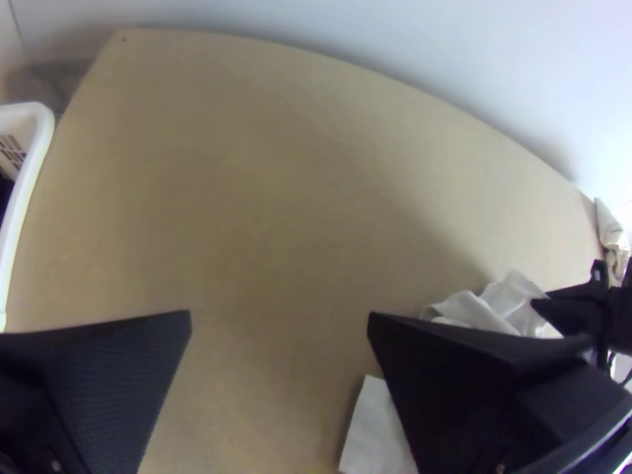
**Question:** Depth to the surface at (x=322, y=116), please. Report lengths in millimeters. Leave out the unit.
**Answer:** 319

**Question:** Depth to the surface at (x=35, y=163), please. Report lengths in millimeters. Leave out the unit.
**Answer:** 198

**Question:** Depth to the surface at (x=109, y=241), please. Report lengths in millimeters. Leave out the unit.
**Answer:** 218

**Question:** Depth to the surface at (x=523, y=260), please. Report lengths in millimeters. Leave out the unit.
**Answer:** 367

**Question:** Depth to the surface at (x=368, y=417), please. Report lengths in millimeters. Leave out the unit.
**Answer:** 245

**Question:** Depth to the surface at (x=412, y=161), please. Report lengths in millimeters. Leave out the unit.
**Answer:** 341

